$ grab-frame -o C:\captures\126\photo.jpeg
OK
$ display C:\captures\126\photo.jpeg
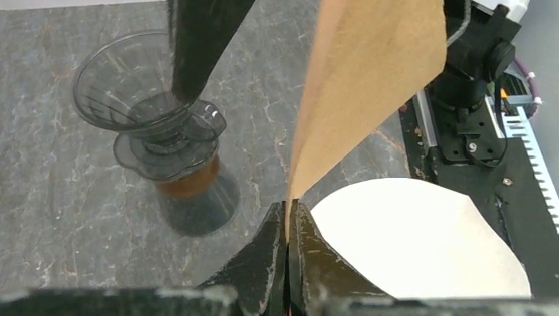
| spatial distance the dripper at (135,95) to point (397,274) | 259 millimeters |
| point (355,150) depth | 524 millimeters |
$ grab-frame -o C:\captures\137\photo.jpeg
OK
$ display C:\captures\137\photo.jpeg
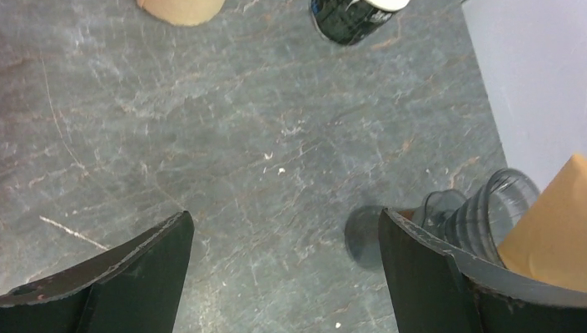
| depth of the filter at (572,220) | 268 millimeters |
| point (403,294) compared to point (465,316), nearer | Point (465,316) |
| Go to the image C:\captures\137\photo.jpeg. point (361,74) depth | 562 millimeters |
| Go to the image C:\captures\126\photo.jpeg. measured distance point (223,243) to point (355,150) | 191 millimeters |
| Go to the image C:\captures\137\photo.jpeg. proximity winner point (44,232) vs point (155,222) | Point (44,232) |
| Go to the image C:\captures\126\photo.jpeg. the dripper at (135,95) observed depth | 360 millimeters |
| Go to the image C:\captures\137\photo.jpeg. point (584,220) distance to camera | 263 millimeters |
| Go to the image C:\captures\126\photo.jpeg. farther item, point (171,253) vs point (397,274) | Point (171,253) |
